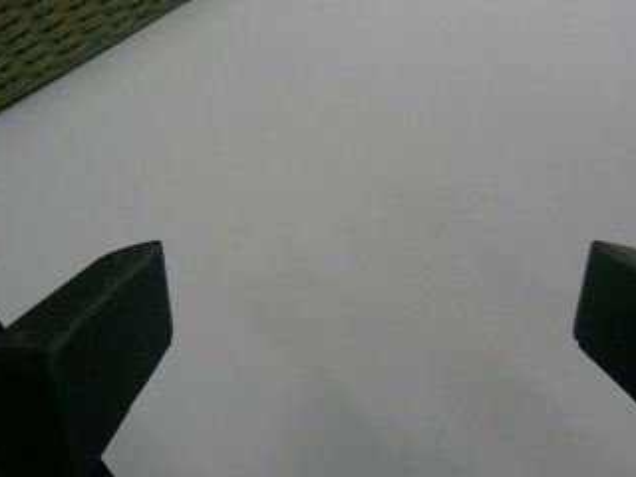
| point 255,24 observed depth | 0.379 m |
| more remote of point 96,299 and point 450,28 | point 450,28 |
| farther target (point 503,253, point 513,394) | point 503,253 |
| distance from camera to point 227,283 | 0.231 m |
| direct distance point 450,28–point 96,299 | 0.346 m |
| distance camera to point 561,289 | 0.199 m |
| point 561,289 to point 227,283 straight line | 0.165 m |
